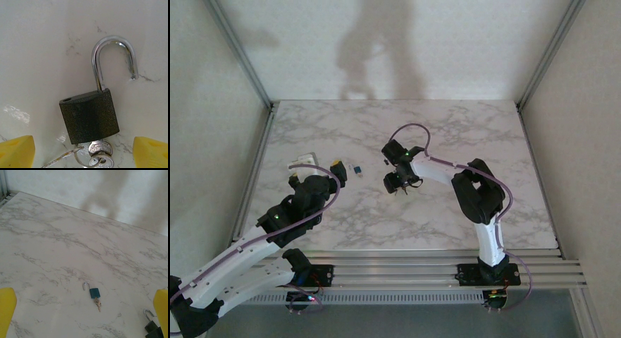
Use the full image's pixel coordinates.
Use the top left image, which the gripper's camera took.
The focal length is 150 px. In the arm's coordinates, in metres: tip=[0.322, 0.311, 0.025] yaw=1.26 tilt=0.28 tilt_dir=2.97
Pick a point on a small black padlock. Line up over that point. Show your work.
Small black padlock: pixel (89, 116)
Spot straight below the gripper: (83, 143)
Offset right in the picture ≈ 0.003 m
Offset up in the picture ≈ 0.018 m
Picture right, in the arm's axes = (cos(yaw), sin(yaw)) = (cos(1.26), sin(1.26)) = (0.306, 0.952)
Picture up, in the arm's axes = (-sin(yaw), cos(yaw)) = (-0.952, 0.306)
Move = offset right × picture right + offset up × picture up = 0.003 × (0.306, 0.952) + 0.018 × (-0.952, 0.306) = (-0.016, 0.008) m
New position = tip + move = (0.322, 0.311) + (-0.016, 0.008) = (0.306, 0.319) m
Distance to move = √((-0.016)² + 0.008²) = 0.018 m
Lined up before moving (within 0.02 m)? 0.018 < 0.02, so yes
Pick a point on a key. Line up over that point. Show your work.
Key: pixel (100, 148)
Spot straight below the gripper: (83, 143)
Offset right in the picture ≈ 0.011 m
Offset up in the picture ≈ -0.007 m
Picture right, in the arm's axes = (cos(yaw), sin(yaw)) = (cos(1.26), sin(1.26)) = (0.306, 0.952)
Picture up, in the arm's axes = (-sin(yaw), cos(yaw)) = (-0.952, 0.306)
Move = offset right × picture right + offset up × picture up = 0.011 × (0.306, 0.952) + (-0.007) × (-0.952, 0.306) = (0.010, 0.008) m
New position = tip + move = (0.322, 0.311) + (0.010, 0.008) = (0.332, 0.319) m
Distance to move = √(0.010² + 0.008²) = 0.013 m
Lined up before moving (within 0.02 m)? 0.013 < 0.02, so yes
